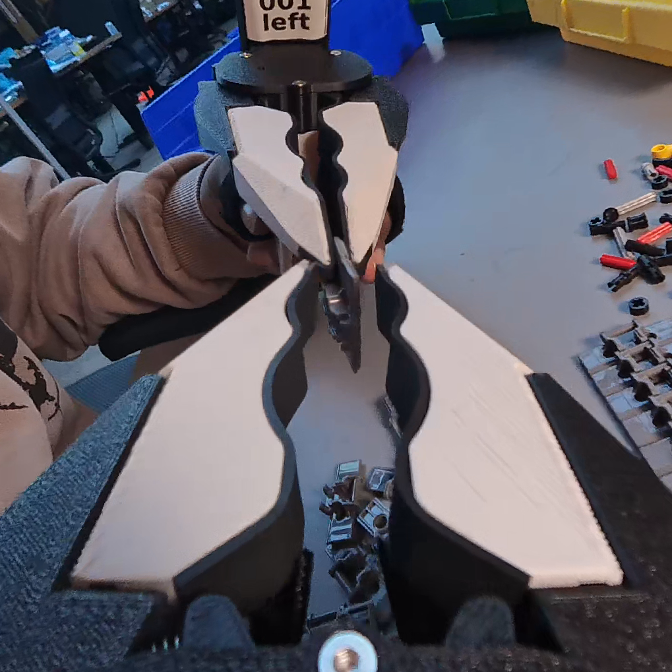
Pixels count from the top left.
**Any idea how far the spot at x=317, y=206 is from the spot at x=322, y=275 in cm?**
about 2.5 cm

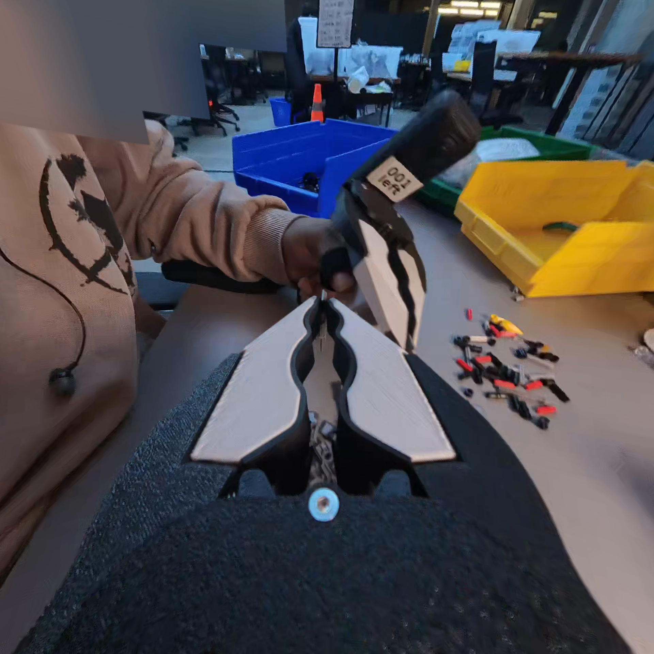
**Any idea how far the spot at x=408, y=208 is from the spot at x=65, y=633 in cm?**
about 60.6 cm

